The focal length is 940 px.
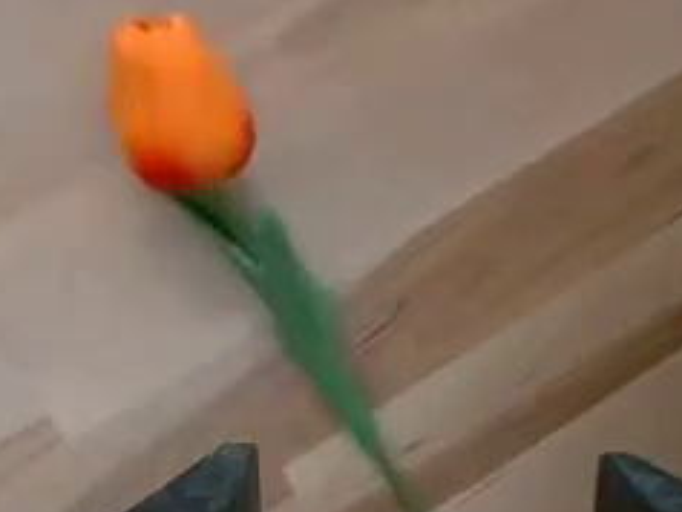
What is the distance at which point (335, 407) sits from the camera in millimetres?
291

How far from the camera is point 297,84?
0.268 meters

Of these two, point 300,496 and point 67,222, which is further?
point 300,496

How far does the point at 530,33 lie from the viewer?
0.283 meters

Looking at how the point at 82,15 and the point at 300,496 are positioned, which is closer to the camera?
the point at 82,15

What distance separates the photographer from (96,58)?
25.2cm

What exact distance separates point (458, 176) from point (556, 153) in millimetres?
33

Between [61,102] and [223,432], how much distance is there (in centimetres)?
10.7

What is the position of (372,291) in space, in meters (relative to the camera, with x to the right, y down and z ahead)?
(0.010, 0.011, 0.286)

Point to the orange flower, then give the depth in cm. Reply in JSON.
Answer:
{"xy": [182, 107], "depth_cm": 23.0}

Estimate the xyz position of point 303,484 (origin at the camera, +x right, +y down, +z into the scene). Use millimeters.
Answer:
(-12, 73, 293)

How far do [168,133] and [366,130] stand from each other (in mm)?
66

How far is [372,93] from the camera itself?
27.4 centimetres

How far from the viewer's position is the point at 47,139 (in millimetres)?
253

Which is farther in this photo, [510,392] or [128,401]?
[510,392]

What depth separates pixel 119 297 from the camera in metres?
0.266

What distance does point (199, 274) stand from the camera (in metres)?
0.271

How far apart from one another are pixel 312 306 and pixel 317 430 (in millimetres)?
41
